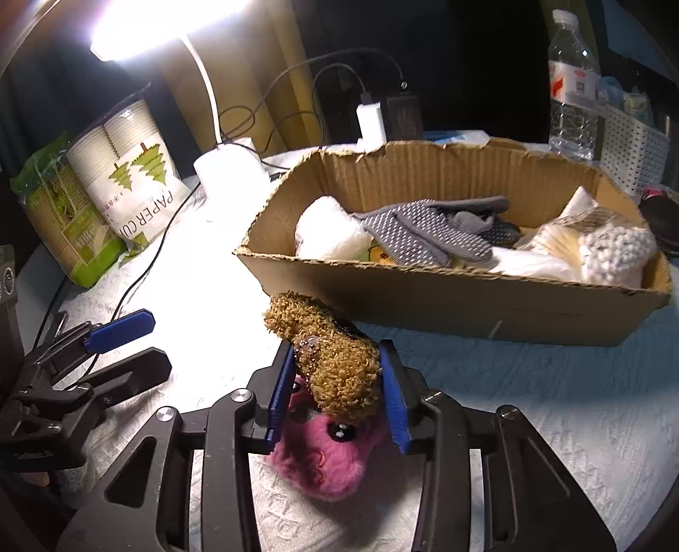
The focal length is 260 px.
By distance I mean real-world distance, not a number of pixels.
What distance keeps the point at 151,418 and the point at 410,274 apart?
4.21 inches

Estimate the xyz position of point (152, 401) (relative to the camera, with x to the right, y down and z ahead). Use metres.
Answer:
(-0.144, 0.098, 0.151)

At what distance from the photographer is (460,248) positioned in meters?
0.14

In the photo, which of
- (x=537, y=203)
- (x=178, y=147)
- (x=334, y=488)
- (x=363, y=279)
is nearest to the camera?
(x=334, y=488)

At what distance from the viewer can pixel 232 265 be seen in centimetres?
23.9

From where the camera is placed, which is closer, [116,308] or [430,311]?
[430,311]

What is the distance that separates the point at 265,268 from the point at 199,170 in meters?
0.27

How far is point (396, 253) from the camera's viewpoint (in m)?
0.14

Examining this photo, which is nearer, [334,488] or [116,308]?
[334,488]

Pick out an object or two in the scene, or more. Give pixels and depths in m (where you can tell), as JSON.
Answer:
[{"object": "white plush", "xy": [327, 233], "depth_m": 0.154}, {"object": "grey dotted glove", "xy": [419, 229], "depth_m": 0.152}, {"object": "cardboard box", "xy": [467, 297], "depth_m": 0.102}, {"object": "brown curly plush toy", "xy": [335, 361], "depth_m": 0.101}, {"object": "pink plush toy", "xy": [327, 454], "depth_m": 0.089}, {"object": "water bottle", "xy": [573, 85]}]

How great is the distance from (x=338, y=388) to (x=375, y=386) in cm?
1.6

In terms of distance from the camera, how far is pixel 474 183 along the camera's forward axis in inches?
6.93

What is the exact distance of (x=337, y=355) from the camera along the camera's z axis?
0.10 m

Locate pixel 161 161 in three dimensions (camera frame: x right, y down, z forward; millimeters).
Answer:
(-246, -165, 284)

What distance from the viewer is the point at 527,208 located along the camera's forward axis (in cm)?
16.8

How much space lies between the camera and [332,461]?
0.284ft

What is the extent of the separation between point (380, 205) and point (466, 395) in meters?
0.17

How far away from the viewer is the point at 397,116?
0.26m
